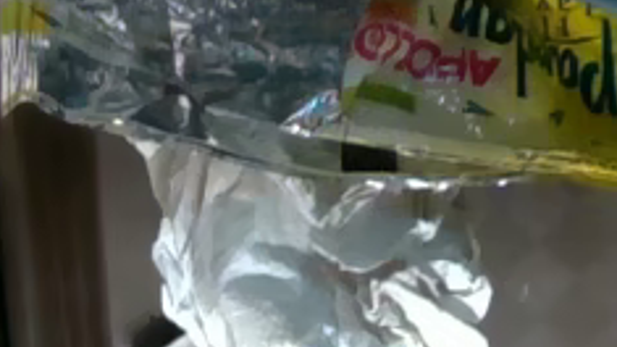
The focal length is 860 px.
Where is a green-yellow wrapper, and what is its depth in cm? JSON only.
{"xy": [542, 72], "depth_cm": 15.7}
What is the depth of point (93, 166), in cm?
16.8
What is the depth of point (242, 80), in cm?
14.5
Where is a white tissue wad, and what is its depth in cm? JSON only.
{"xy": [313, 319], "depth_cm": 14.3}
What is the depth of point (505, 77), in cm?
15.1
